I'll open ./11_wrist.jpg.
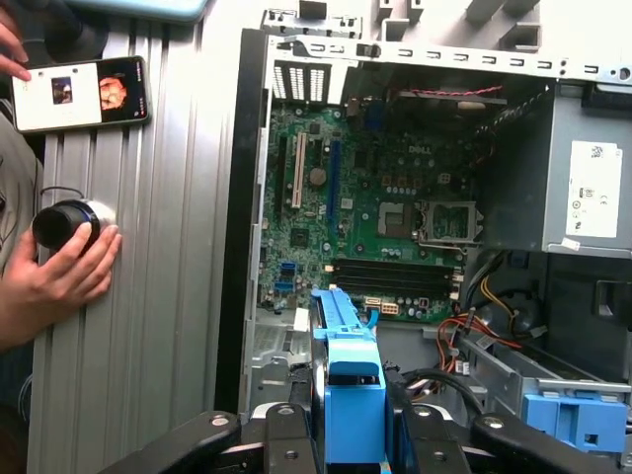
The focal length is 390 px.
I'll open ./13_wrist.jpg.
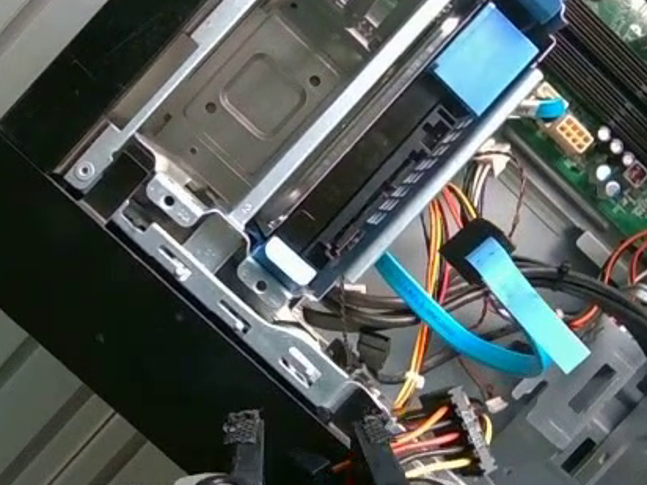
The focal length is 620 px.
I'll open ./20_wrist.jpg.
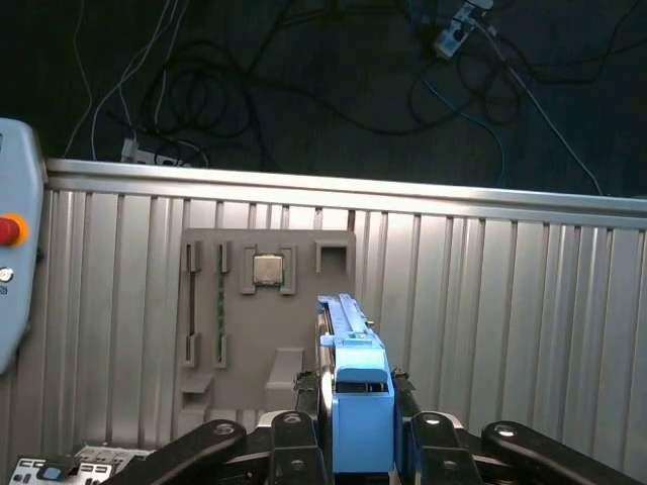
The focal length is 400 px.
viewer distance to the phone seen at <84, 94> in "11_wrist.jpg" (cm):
46.0
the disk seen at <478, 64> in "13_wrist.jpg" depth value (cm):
18.3
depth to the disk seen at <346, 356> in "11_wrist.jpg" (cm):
13.8
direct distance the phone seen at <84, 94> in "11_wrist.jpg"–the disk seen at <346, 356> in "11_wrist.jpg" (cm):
48.2
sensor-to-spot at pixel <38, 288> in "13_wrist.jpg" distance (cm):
15.6
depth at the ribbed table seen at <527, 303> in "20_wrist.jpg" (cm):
48.8
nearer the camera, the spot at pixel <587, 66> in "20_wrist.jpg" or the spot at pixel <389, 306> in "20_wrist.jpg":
spot at pixel <389, 306> in "20_wrist.jpg"
